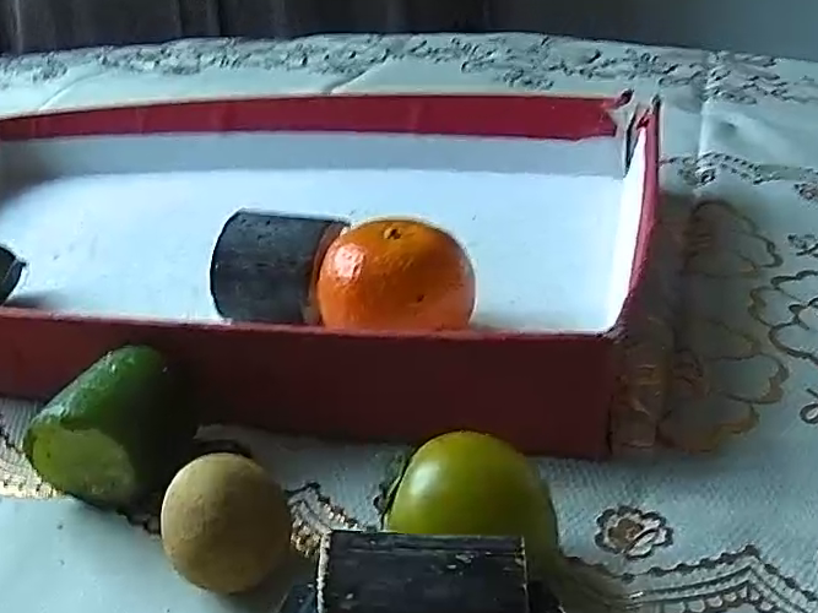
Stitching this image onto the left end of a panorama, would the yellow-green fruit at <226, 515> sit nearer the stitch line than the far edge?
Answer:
No.
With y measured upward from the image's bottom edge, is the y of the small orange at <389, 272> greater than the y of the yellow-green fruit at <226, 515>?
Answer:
Yes.
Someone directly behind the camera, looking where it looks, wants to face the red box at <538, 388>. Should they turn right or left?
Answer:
Right.
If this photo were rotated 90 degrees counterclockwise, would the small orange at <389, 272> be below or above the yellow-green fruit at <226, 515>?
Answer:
Above.
